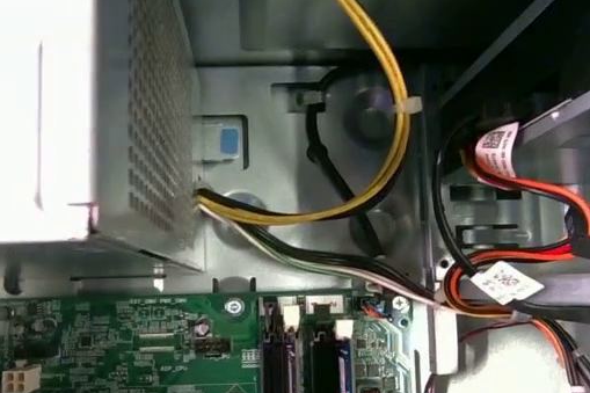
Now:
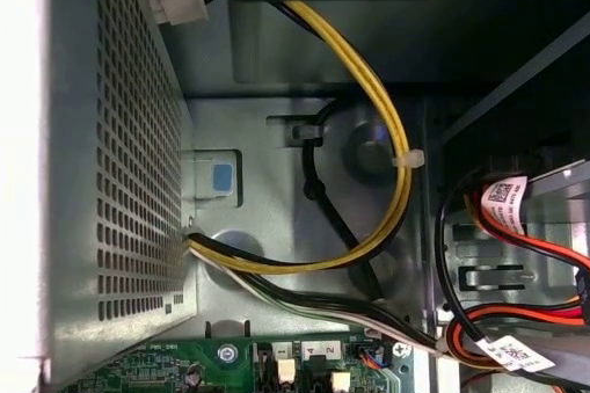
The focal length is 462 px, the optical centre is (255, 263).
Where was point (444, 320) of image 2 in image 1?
[442, 276]
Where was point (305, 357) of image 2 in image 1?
[309, 310]
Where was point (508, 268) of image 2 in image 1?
[503, 227]
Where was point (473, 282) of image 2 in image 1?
[470, 240]
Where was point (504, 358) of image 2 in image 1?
[497, 290]
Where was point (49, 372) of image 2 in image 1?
[96, 219]
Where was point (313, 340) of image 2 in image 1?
[317, 294]
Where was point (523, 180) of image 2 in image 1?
[514, 126]
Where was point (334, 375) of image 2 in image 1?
[337, 322]
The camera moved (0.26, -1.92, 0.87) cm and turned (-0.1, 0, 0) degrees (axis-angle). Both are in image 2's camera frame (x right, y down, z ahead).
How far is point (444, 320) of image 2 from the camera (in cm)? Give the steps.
Match in image 1: (442, 276)
Lens distortion: small
Corrected for the turn = (442, 276) rotated by (0.1, 0, 0) degrees = (442, 275)
Parallax in y = 275 - 320 = -45 px
Pixels from centre = 275 - 263 = 12 px
Depth = (focal length * move down - pixels from centre * move ahead) / parallax = (462 * (-1.92) - 12 * 0.87) / (-45) = (-887.04 - 10.44) / (-45) = -897.48 / (-45) = 19.9 cm
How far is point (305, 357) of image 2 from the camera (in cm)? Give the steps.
Match in image 1: (309, 310)
Lens distortion: small
Corrected for the turn = (309, 310) rotated by (0.1, 0, 0) degrees = (309, 309)
Parallax in y = 309 - 357 = -48 px
Pixels from centre = 309 - 263 = 46 px
Depth = (focal length * move down - pixels from centre * move ahead) / parallax = (462 * (-1.92) - 46 * 0.87) / (-48) = (-887.04 - 40.02) / (-48) = -927.06 / (-48) = 19.3 cm
